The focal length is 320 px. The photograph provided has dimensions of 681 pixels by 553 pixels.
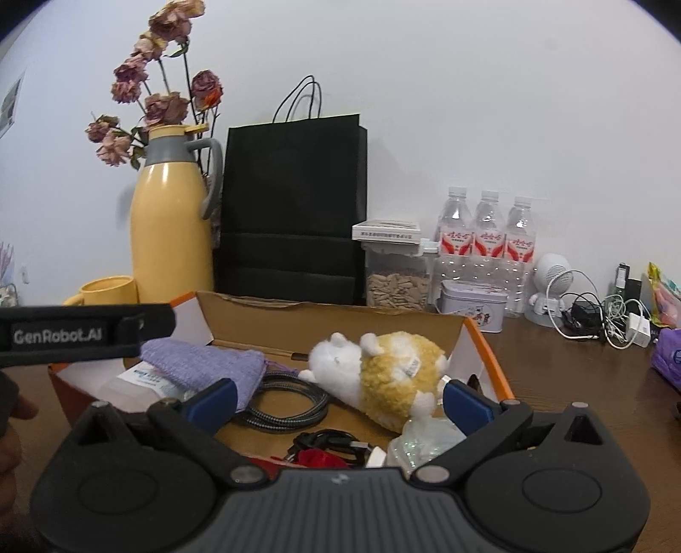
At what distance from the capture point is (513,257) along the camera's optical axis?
494 millimetres

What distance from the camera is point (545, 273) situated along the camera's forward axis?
479 millimetres

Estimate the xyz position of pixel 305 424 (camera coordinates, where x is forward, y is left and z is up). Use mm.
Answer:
(239, 29, -94)

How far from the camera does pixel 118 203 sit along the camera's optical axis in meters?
0.695

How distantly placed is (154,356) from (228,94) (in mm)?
622

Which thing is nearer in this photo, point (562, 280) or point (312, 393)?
point (312, 393)

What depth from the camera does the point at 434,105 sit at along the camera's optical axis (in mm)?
486

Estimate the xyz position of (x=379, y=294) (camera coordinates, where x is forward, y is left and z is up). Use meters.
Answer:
(0.487, -0.060, 0.019)

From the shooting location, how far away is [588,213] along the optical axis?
473 millimetres

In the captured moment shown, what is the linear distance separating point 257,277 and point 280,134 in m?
0.252

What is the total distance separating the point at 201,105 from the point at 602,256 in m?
0.815

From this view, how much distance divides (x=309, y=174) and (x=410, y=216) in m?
0.208

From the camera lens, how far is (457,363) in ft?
0.984

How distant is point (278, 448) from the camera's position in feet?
0.717

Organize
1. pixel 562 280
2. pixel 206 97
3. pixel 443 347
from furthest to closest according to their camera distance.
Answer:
pixel 562 280 → pixel 206 97 → pixel 443 347

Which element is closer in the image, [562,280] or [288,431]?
[288,431]

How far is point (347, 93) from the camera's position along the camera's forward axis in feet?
1.681

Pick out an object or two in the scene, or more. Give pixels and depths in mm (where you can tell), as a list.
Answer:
- coiled braided cable (290, 404)
- white-and-yellow plush toy (383, 370): 186 mm
- brown tabletop (575, 383): 304 mm
